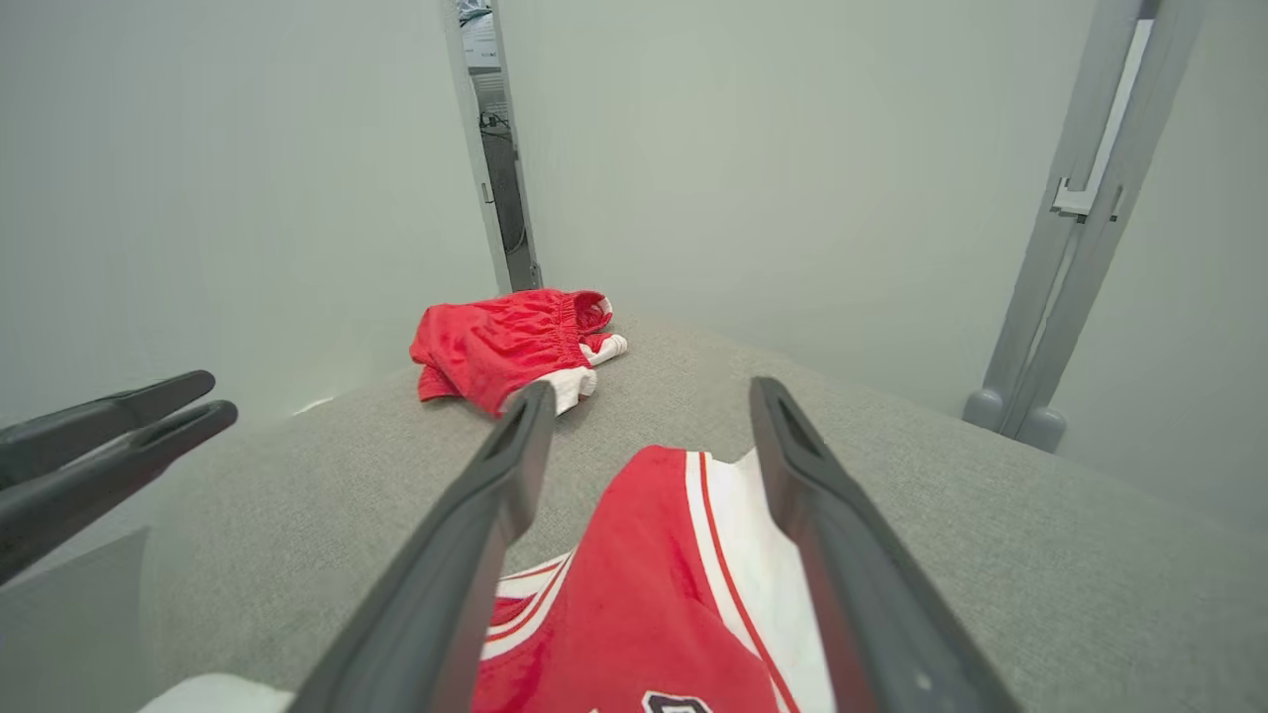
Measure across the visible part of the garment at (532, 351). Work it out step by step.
True span ≈ 19.4 cm
Opposite edges: (411, 355), (626, 349)
Span in the image = √((626 − 411)² + (355 − 349)²) = 215 px
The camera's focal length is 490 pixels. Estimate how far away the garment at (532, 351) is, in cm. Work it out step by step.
Depth = focal length × true span ÷ span in the image = 490 × 19.4 ÷ 215 = 44.2 cm
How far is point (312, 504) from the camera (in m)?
0.323
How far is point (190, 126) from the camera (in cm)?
59.6
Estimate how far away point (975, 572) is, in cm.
25.1
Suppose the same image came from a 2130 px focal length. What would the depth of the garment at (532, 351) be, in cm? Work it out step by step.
Depth = focal length × true span ÷ span in the image = 2130 × 19.4 ÷ 215 = 192.2 cm
